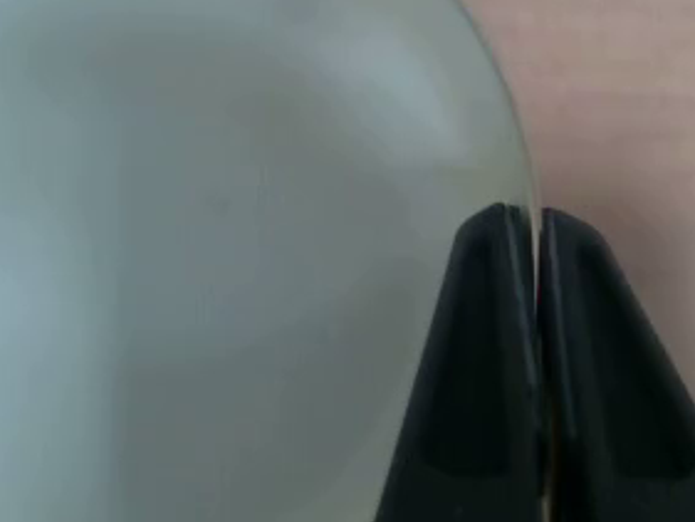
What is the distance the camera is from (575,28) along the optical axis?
16.4 centimetres

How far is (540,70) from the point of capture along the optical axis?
0.162 meters

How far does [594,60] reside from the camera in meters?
0.162

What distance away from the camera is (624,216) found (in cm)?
15.4

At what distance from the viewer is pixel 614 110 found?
6.27 inches

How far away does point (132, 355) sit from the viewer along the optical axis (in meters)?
0.156

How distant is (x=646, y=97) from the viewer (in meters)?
0.159

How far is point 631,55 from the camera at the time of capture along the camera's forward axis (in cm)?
16.1

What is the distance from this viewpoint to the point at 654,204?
15.4 centimetres
